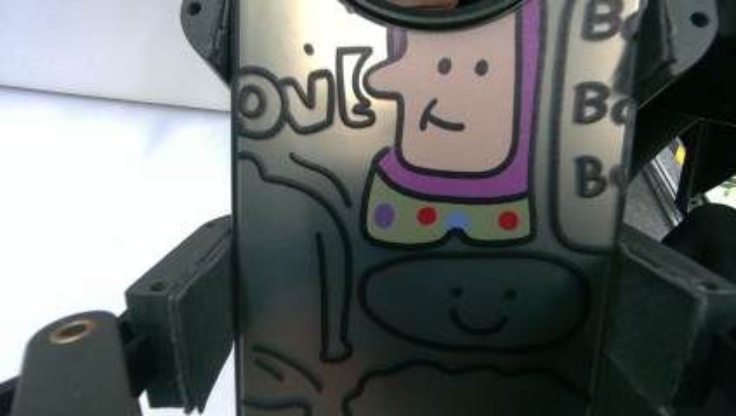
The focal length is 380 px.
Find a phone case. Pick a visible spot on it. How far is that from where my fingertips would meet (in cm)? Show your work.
Where the fingertips would meet: at (400, 233), depth ≈ 11.4 cm
Phone case: at (433, 123), depth ≈ 7.2 cm
Forward = object depth - fingertip depth = 7.2 - 11.4 = -4.2 cm
Right of the fingertips ≈ 0.3 cm
Down from the fingertips ≈ -2.4 cm
Distance = sqrt(forward^2 + right^2 + down^2) = sqrt((-4.2)^2 + 0.3^2 + (-2.4)^2) = 4.8 cm
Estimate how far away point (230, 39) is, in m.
0.075
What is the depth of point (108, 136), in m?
0.235
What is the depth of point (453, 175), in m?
0.073
